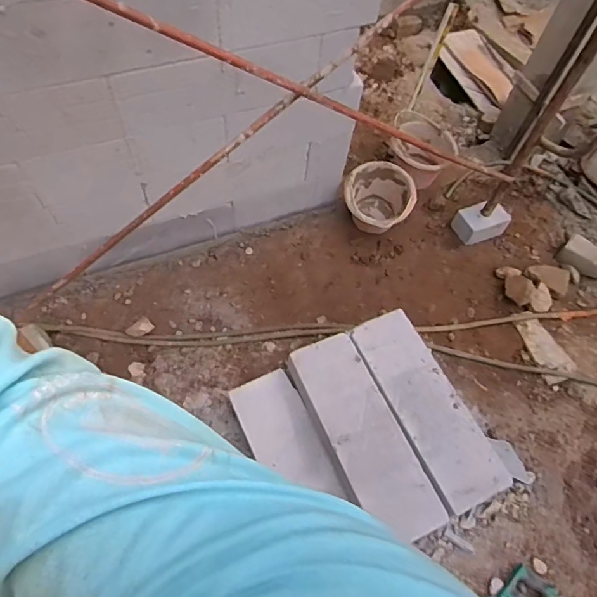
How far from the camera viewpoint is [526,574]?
4.321 feet

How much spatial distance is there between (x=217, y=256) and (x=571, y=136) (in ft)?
6.277

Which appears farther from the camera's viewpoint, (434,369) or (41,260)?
(41,260)

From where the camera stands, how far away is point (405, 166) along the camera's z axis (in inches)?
83.94

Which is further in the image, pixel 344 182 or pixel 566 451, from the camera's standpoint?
pixel 344 182

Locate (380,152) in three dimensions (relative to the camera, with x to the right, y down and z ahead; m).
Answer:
(0.401, -0.713, 2.329)

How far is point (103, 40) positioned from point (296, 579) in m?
1.292

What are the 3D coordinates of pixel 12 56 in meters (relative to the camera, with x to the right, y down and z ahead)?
(-0.652, -0.553, 1.088)

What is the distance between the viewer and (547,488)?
148.0cm

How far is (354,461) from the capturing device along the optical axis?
4.281 ft

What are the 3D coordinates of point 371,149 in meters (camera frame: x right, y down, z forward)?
(0.359, -0.728, 2.337)

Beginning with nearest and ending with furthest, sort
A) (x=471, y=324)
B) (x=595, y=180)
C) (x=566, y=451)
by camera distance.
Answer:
(x=566, y=451) < (x=471, y=324) < (x=595, y=180)

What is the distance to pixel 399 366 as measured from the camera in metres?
1.441

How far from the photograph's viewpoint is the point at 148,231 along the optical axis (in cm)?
175.5

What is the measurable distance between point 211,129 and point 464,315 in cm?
112.7

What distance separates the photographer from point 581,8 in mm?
1776

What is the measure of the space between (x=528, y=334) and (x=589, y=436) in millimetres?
388

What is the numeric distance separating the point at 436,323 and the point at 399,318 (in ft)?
1.111

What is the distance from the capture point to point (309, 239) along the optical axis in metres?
2.010

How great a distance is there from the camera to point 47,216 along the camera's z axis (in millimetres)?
1481

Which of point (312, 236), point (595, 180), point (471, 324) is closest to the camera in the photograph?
point (471, 324)

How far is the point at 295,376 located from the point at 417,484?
0.455m

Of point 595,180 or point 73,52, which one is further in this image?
point 595,180
